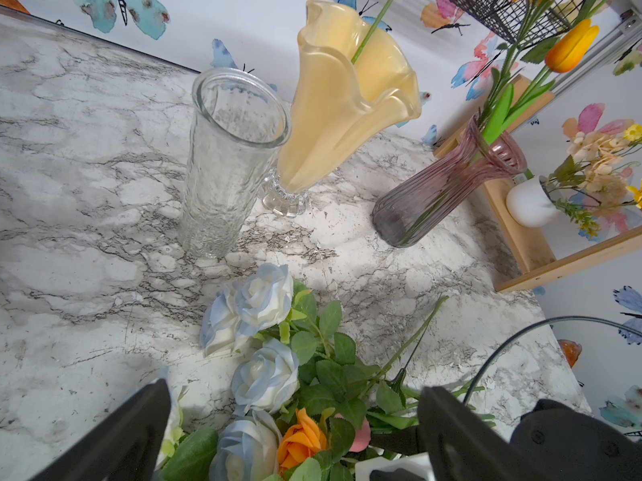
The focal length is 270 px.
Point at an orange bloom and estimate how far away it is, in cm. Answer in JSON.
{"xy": [303, 441], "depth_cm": 21.8}
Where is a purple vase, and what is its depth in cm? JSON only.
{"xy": [411, 209], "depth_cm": 42.8}
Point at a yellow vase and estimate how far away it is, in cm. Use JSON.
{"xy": [352, 99], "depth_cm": 23.4}
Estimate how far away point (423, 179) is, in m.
0.404
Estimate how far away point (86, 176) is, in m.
0.330
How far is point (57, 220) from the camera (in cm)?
29.8
